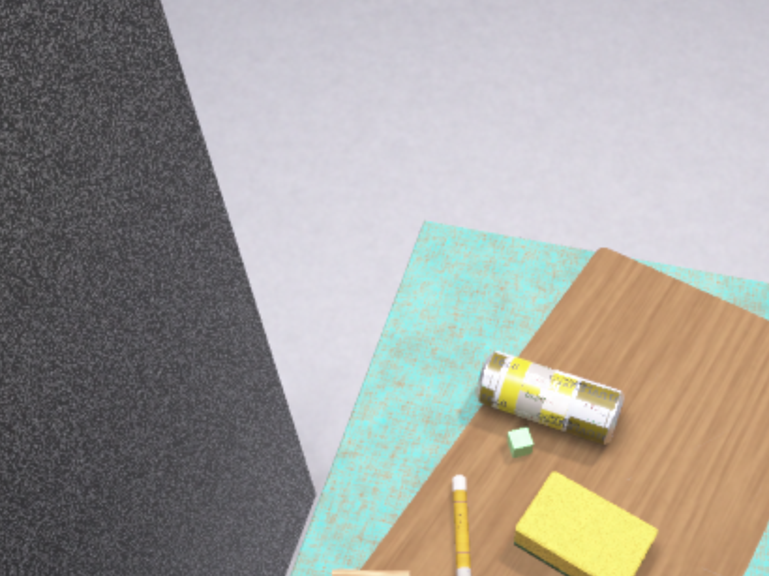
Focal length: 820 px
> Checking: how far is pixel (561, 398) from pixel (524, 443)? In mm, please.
55
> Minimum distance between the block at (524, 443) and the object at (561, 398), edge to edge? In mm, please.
10
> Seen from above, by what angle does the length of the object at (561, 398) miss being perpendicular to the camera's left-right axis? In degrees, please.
61
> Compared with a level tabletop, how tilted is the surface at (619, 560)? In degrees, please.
0
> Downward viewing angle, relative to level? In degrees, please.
50
